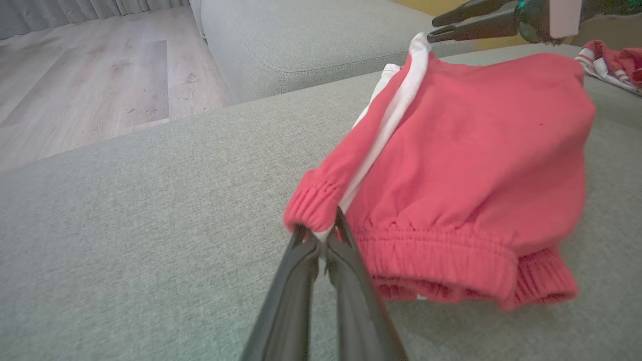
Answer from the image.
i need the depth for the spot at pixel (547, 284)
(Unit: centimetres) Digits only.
9.9
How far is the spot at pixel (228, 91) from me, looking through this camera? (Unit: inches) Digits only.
43.7
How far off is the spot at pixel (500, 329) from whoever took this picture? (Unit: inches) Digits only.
4.3
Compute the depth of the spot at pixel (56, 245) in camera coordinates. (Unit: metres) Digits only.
0.146
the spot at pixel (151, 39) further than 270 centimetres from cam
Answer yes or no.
no
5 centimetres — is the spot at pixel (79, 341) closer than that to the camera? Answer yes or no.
no
